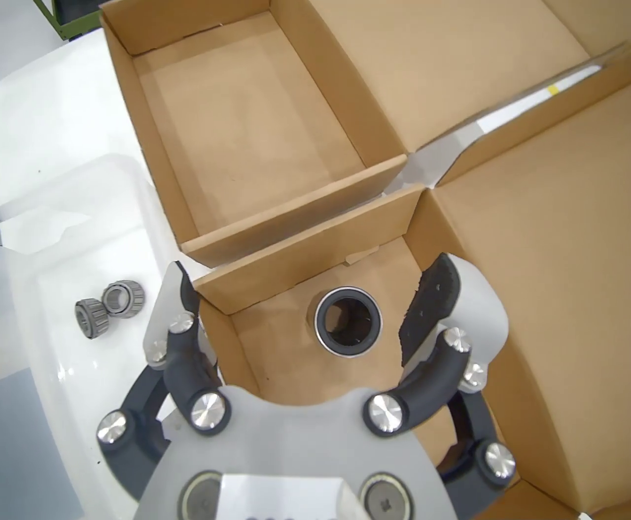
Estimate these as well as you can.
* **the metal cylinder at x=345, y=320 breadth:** 2.0 in
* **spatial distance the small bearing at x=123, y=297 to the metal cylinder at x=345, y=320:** 8.5 in
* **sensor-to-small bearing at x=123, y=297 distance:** 8.8 in
